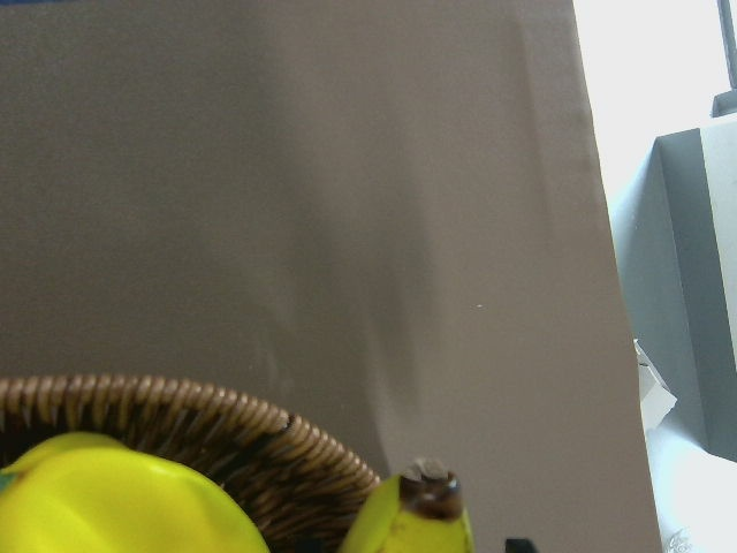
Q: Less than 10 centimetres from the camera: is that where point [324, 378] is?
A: Nope.
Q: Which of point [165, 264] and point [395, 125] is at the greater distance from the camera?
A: That's point [395, 125].
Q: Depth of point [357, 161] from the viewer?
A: Looks like 20.3 centimetres.
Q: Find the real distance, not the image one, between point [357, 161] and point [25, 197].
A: It's about 11.0 centimetres.
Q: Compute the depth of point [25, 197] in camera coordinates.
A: Estimated at 16.3 centimetres.
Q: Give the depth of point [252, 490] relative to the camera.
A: About 17.3 centimetres.
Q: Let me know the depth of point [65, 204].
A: That's 16.7 centimetres.
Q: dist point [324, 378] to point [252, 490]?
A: Around 4.7 centimetres, point to point.
